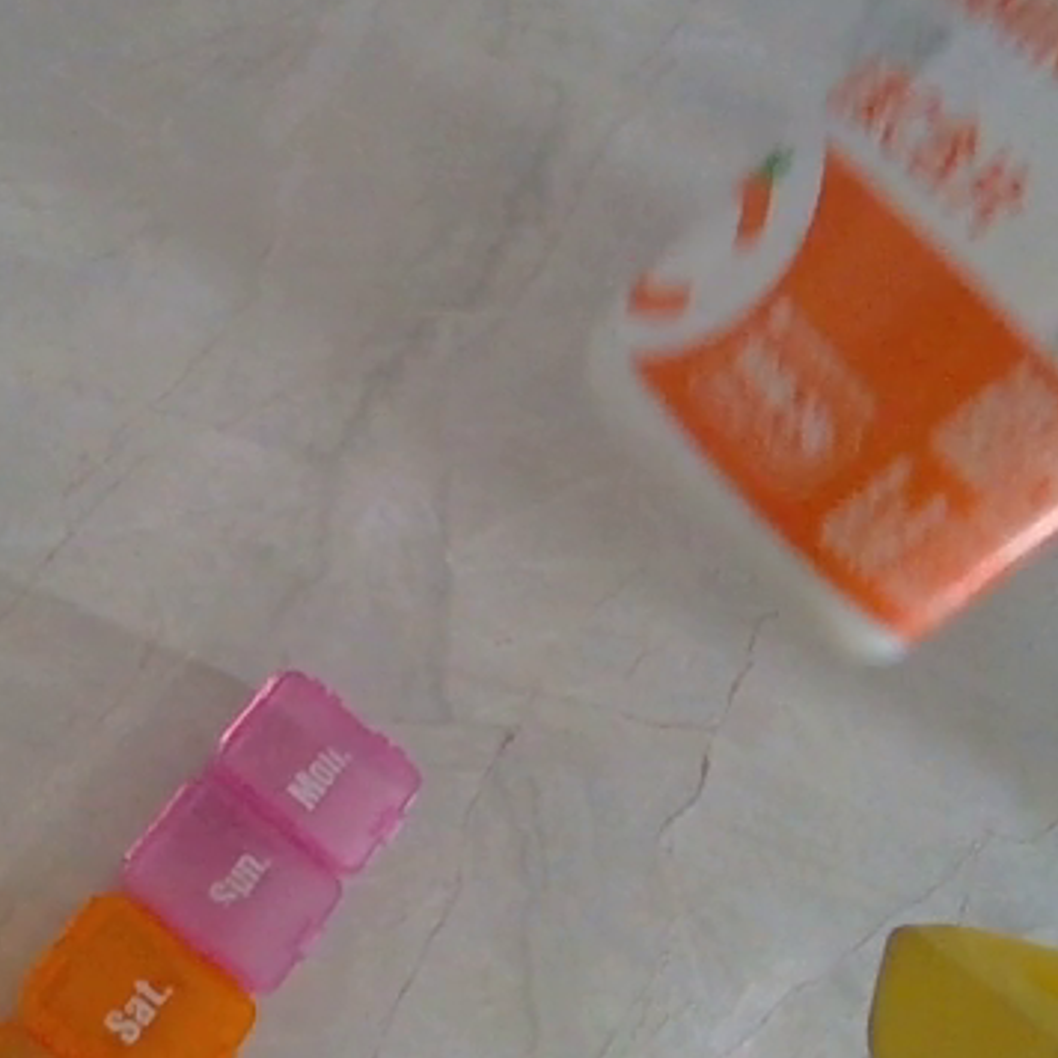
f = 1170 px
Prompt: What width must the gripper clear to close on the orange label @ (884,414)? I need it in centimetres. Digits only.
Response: 2.9

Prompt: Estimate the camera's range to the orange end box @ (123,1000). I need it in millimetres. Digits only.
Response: 217

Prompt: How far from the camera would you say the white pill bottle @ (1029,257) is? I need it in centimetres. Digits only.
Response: 8.4

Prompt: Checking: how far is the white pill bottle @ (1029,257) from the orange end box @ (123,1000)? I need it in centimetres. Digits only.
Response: 19.4

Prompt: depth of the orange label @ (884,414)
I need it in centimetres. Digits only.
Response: 9.1

